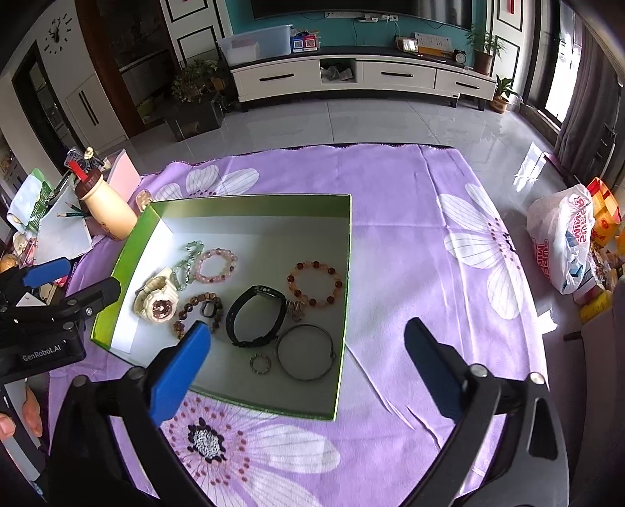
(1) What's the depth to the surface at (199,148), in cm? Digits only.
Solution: 133.9
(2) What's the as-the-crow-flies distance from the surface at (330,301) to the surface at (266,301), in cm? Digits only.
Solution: 7.0
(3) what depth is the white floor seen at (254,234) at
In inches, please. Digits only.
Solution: 12.2
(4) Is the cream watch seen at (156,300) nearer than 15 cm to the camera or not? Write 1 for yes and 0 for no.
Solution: 0
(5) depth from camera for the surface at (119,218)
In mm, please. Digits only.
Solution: 331
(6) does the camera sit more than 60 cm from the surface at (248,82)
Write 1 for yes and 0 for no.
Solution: 1
